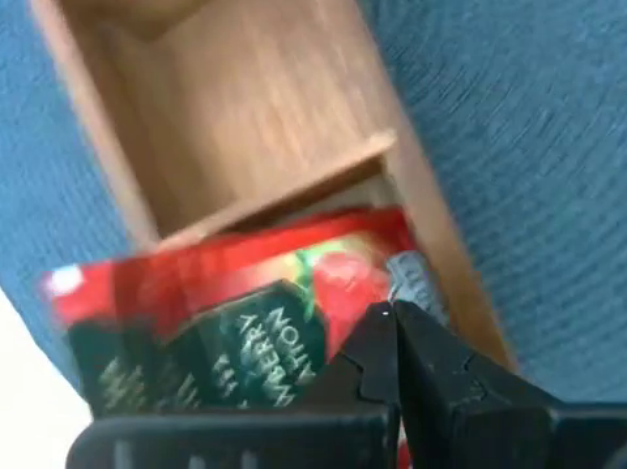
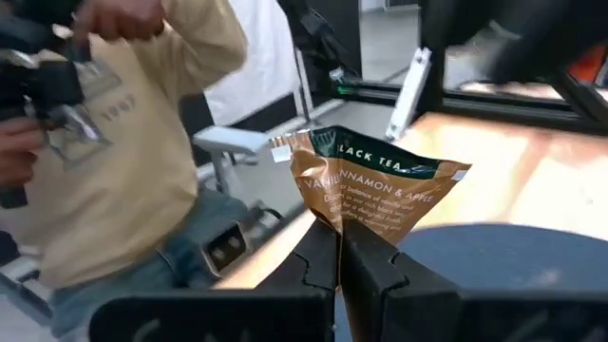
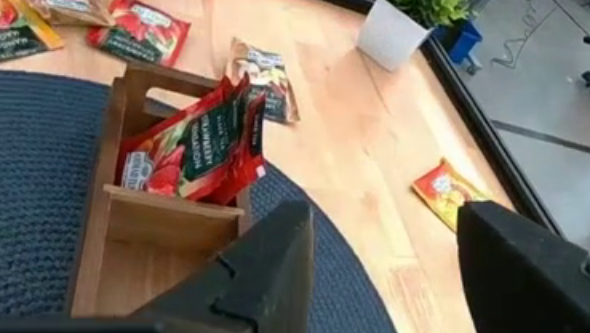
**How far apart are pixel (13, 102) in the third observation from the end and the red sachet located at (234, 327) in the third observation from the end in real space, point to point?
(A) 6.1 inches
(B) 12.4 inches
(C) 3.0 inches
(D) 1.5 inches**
(A) 6.1 inches

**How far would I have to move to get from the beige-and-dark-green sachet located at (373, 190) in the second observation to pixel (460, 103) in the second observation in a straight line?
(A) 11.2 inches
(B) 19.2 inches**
(B) 19.2 inches

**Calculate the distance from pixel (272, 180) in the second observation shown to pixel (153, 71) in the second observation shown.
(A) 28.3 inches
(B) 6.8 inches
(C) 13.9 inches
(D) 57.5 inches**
(D) 57.5 inches

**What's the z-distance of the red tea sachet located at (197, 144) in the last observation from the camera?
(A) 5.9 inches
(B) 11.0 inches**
(B) 11.0 inches

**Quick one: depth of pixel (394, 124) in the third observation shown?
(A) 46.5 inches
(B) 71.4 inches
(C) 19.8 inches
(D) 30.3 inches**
(C) 19.8 inches

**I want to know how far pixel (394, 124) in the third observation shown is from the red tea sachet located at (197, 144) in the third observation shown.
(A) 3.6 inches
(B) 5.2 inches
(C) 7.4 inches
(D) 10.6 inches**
(D) 10.6 inches

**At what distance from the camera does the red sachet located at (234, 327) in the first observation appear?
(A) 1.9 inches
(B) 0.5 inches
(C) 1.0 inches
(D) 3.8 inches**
(D) 3.8 inches

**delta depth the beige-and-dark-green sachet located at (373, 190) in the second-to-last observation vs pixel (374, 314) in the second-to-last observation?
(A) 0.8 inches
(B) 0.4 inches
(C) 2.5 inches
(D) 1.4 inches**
(D) 1.4 inches

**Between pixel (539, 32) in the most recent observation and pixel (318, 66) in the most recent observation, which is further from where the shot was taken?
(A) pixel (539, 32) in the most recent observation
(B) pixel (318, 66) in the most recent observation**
(A) pixel (539, 32) in the most recent observation

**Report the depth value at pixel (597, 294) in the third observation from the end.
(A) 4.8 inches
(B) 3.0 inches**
(A) 4.8 inches

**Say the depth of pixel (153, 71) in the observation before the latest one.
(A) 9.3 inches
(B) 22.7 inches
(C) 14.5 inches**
(B) 22.7 inches

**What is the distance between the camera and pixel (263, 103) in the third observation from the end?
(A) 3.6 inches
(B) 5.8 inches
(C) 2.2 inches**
(B) 5.8 inches

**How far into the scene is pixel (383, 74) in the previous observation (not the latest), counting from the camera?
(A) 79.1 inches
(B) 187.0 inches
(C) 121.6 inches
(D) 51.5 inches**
(C) 121.6 inches

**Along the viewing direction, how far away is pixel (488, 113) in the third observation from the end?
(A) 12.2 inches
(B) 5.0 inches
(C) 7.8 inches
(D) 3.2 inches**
(B) 5.0 inches

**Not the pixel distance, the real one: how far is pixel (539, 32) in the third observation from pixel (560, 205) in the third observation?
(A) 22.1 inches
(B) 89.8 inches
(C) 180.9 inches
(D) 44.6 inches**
(B) 89.8 inches

